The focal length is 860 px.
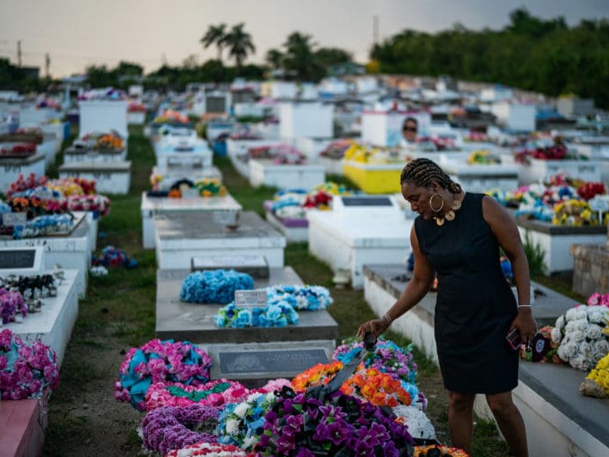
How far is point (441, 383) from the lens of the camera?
6946mm

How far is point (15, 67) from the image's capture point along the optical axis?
138ft

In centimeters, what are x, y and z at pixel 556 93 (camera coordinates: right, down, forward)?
(1609, -861, 5442)

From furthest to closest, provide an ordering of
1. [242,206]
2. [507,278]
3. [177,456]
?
[242,206], [507,278], [177,456]

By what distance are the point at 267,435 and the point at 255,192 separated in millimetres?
17274

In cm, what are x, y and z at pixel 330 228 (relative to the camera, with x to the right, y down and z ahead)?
(36, -1, 1192)

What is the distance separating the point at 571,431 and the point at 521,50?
7172 cm

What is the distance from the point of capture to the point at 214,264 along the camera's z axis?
862 centimetres

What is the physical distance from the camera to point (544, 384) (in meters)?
5.41

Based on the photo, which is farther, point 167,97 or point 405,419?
point 167,97

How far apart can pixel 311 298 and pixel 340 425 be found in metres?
3.89

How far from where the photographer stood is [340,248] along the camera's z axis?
11.4 metres

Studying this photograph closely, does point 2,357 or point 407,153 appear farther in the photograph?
point 407,153

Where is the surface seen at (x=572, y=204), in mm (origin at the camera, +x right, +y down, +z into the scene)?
(3641, -321, 11577)

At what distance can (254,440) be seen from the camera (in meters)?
3.80

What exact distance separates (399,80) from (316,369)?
73.0m

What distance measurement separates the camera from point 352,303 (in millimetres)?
9942

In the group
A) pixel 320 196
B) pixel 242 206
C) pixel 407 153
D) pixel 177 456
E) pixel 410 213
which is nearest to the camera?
pixel 177 456

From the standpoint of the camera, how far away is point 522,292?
4.25 meters

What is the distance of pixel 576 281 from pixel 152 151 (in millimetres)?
21890

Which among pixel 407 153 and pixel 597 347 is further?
pixel 407 153

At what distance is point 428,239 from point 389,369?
3.89 feet

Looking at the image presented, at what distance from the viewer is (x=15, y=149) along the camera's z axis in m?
22.0
